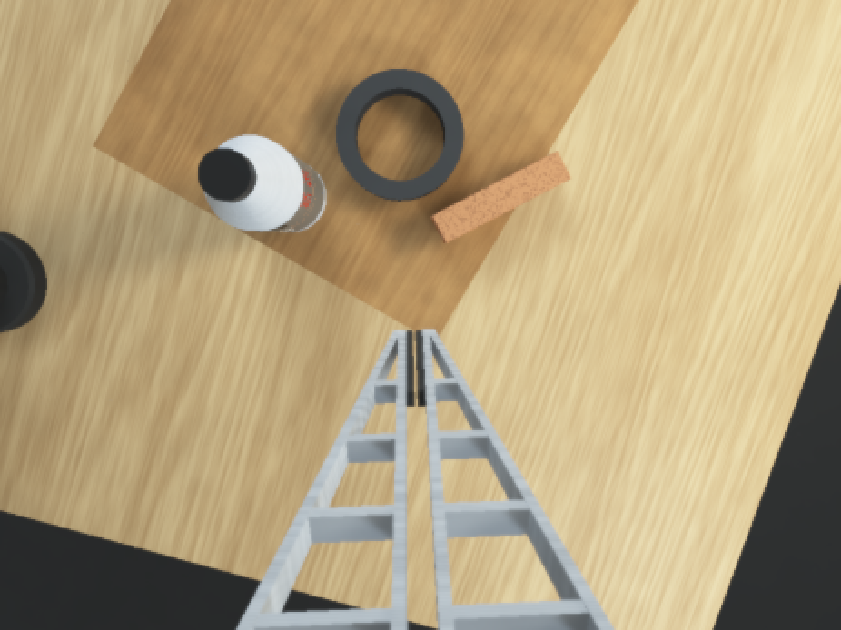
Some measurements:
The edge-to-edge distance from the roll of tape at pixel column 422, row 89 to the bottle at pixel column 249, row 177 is 2.4 centimeters.
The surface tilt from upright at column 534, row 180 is 90 deg.
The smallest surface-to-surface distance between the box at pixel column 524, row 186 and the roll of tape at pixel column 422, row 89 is 1.9 centimeters.
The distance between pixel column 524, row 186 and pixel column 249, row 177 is 23.8 centimeters.
